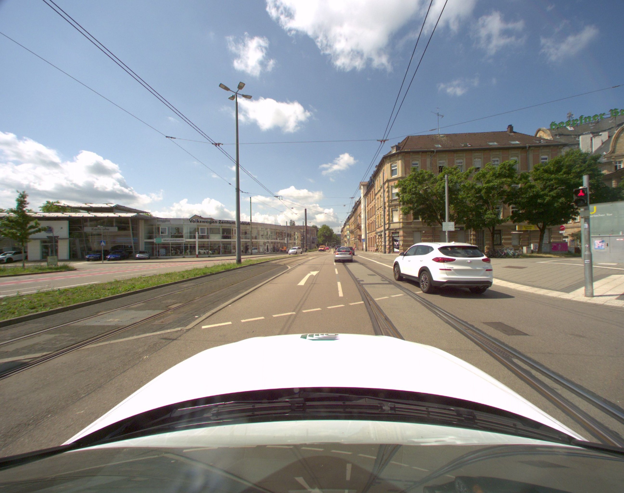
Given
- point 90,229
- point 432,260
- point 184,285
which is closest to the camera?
point 432,260

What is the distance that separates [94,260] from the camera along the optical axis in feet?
117

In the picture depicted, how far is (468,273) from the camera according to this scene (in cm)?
645

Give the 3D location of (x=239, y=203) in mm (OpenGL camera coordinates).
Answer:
(-6260, 3366, -19046)

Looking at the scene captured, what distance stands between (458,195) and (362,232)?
36.3 m

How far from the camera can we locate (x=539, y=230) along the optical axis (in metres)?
34.0

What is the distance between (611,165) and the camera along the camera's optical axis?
37797 mm

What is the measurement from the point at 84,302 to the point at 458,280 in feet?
34.0

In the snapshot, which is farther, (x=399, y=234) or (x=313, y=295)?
(x=399, y=234)

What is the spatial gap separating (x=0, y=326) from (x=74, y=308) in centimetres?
131

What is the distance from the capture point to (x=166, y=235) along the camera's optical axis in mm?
42714

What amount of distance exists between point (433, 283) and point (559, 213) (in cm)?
3073

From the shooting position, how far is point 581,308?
5681mm

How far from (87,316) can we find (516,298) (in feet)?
37.6

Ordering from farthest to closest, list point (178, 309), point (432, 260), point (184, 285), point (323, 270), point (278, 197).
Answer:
point (278, 197), point (323, 270), point (184, 285), point (432, 260), point (178, 309)

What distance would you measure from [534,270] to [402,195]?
19491mm

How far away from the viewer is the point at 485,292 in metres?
6.96

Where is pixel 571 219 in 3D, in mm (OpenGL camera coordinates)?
(27923, 2713, -25559)

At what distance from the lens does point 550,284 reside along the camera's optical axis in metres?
8.74

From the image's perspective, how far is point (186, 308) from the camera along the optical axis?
6091 mm

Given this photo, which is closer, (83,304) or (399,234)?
(83,304)

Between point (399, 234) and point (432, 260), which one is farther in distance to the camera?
point (399, 234)

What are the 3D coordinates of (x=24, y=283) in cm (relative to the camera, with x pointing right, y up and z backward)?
(-1644, -213, -1316)
